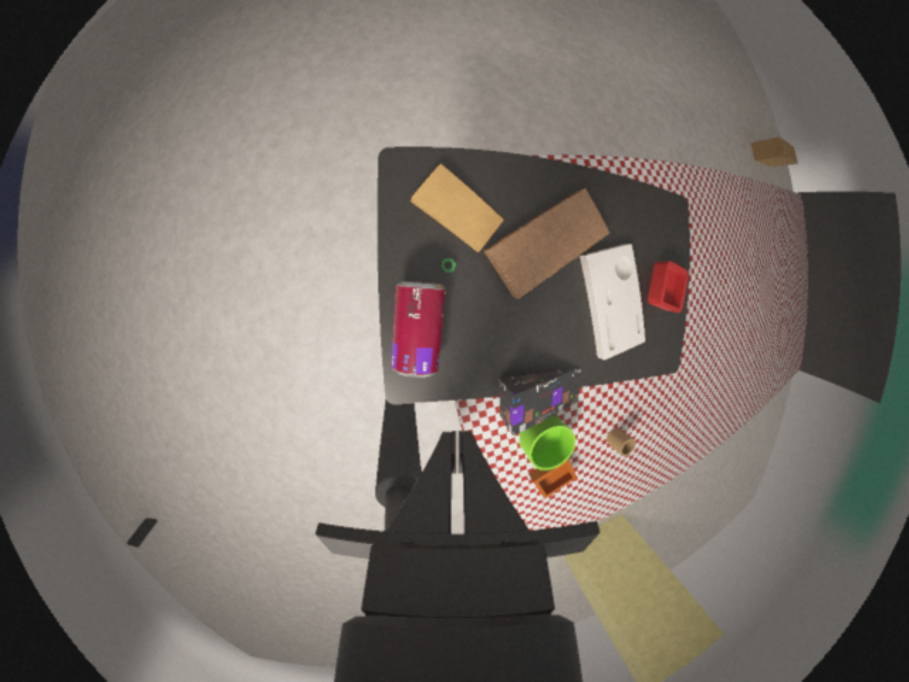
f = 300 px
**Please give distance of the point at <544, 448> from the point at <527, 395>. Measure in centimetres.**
17

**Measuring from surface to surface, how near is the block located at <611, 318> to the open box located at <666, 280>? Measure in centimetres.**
4

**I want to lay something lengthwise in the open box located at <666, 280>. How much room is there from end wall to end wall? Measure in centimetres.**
7

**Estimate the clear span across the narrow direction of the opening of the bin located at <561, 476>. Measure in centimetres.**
5

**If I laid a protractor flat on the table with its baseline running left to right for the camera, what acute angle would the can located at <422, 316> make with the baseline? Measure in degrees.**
84

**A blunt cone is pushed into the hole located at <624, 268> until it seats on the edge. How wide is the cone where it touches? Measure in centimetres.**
4

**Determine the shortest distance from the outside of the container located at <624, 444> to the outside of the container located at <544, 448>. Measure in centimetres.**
12

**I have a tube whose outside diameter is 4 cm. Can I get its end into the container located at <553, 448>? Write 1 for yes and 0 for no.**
1

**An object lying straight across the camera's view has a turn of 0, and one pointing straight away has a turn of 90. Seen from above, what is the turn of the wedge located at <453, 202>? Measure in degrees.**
37

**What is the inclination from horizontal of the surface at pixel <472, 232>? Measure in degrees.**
11

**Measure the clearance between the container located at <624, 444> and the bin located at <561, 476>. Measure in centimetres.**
9

